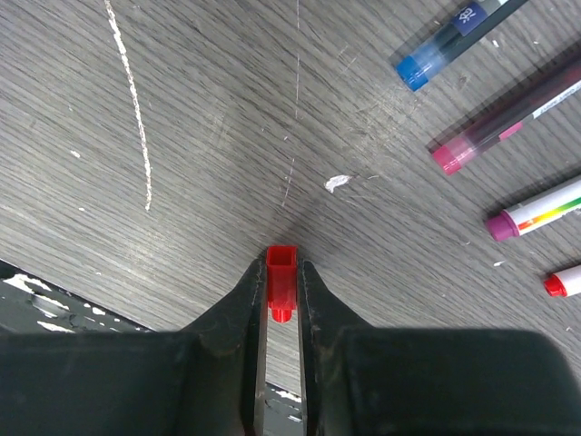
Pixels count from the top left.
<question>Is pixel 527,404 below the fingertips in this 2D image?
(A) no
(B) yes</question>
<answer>B</answer>
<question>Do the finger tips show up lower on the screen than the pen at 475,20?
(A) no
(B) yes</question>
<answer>B</answer>
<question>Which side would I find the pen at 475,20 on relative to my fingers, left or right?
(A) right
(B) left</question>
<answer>A</answer>
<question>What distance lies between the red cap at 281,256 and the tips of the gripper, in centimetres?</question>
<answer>1.0 cm.</answer>
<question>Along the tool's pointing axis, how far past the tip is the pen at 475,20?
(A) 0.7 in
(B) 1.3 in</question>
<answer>A</answer>
